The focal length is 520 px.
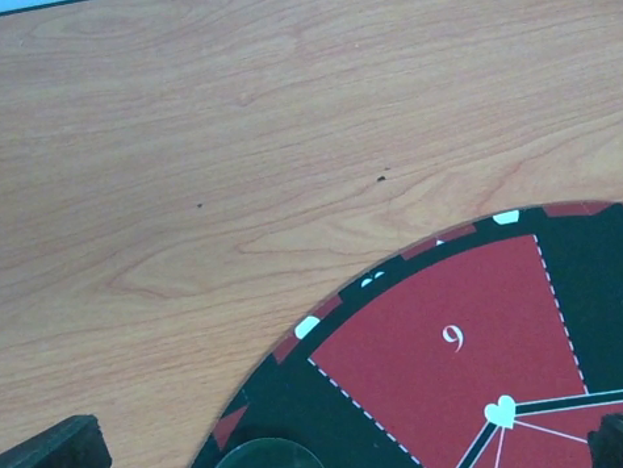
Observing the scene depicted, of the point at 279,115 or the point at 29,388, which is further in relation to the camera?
the point at 279,115

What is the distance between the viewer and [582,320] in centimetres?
26.0

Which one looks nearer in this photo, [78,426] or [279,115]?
[78,426]

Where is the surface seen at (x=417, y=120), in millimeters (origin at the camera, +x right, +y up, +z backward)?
(65, 69, -313)

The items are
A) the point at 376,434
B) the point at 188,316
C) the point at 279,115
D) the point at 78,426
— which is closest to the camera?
the point at 78,426

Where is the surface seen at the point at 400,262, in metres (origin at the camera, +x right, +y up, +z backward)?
(0.048, -0.015, -0.276)

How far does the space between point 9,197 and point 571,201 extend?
320 mm

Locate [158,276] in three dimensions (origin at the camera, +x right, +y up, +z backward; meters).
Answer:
(-0.082, -0.023, -0.279)

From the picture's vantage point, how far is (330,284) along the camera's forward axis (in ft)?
0.90

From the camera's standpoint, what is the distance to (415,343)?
25.9 centimetres

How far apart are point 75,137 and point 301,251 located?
154 mm

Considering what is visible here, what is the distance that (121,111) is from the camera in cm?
32.1

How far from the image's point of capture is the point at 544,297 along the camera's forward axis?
0.27m

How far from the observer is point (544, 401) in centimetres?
24.5

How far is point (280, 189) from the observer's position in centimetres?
29.7

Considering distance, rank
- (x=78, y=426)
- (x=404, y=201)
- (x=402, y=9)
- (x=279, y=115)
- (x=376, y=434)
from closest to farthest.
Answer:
(x=78, y=426)
(x=376, y=434)
(x=404, y=201)
(x=279, y=115)
(x=402, y=9)

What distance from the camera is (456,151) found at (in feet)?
1.00

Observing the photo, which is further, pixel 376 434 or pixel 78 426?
pixel 376 434

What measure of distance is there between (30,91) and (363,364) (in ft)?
0.86

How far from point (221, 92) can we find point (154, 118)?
0.04 meters

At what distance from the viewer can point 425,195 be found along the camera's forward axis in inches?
11.55

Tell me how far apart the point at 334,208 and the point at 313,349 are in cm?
8.0
